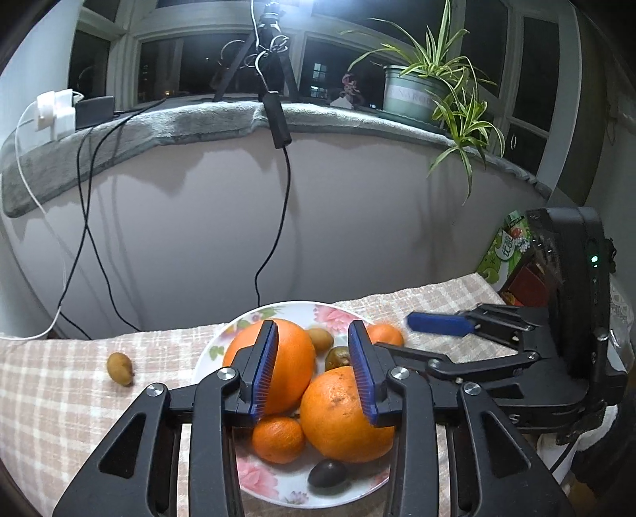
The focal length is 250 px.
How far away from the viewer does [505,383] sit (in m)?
0.08

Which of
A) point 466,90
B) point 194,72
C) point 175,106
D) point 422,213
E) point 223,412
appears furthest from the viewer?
point 194,72

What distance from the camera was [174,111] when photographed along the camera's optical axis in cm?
20.2

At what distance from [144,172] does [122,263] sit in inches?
5.94

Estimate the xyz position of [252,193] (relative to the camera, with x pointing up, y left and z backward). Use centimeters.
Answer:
(9.5, 8.2, -31.0)

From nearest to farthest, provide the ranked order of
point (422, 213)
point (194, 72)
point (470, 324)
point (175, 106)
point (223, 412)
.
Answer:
1. point (223, 412)
2. point (470, 324)
3. point (175, 106)
4. point (422, 213)
5. point (194, 72)

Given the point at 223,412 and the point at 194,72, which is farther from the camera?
the point at 194,72

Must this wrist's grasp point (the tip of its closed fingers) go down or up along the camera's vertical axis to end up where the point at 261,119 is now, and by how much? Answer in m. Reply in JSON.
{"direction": "up", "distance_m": 0.198}

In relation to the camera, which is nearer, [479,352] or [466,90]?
[479,352]

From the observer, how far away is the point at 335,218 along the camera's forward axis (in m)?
0.39

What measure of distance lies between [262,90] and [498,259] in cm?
78.3

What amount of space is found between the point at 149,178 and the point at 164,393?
0.28 metres

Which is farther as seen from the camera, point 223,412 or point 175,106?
point 175,106

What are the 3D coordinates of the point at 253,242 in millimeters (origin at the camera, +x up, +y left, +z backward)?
(34, 91, -359)

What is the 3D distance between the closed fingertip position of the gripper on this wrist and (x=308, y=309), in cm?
9.8

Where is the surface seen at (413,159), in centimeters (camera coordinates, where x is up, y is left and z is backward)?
(17.6, -16.6, -35.8)

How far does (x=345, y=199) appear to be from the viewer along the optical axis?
14.50 inches

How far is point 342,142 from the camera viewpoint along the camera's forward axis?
0.30 m

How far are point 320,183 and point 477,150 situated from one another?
8.89 inches

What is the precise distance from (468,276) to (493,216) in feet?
1.18

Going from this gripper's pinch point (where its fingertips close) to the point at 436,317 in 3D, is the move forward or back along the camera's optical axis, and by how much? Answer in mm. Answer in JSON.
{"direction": "forward", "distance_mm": 42}

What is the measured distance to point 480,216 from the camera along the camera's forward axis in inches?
21.04

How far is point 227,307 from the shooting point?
42.1cm

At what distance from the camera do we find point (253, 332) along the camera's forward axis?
0.525 ft

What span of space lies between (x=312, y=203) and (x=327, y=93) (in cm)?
81.2

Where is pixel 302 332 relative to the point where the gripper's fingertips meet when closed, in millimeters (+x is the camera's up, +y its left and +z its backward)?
(-14, 8, -41)

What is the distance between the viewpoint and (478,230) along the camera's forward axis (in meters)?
0.57
